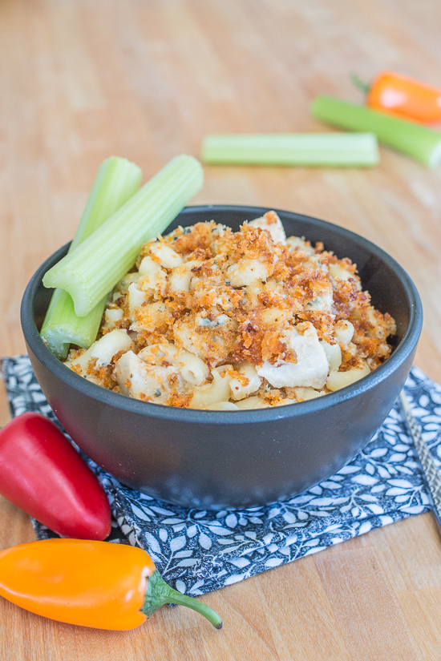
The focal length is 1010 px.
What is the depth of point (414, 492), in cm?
40.8
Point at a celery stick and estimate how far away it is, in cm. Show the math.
Position in the image: (92, 217)
Edge pixels: (57, 356), (119, 159)
Span in pixels = sqrt((119 - 57)^2 + (356 - 159)^2) = 207 px
Actual span: about 8.9 cm
Depth = focal length * actual span / span in pixels = 1010 * 8.9 / 207 = 43.4 cm
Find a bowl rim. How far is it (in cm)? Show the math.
Position in the image: (232, 416)
Edge pixels: (42, 361), (421, 326)
Span in pixels = sqrt((421 - 42)^2 + (361 - 326)^2) = 381 px
Actual span: about 13.2 cm
Depth = focal length * actual span / span in pixels = 1010 * 13.2 / 381 = 35.0 cm
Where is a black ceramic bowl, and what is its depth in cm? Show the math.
Position in the image: (233, 437)
Edge pixels: (76, 440), (413, 350)
Span in pixels = sqrt((413 - 76)^2 + (440 - 350)^2) = 349 px
Actual span: about 12.4 cm
Depth = focal length * actual span / span in pixels = 1010 * 12.4 / 349 = 35.9 cm
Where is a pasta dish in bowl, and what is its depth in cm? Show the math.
Position in the image: (246, 347)
Edge pixels: (54, 411), (419, 305)
Span in pixels = sqrt((419 - 54)^2 + (411 - 305)^2) = 380 px
Actual span: about 14.0 cm
Depth = focal length * actual span / span in pixels = 1010 * 14.0 / 380 = 37.2 cm
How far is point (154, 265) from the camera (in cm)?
39.8
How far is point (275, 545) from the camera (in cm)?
38.2
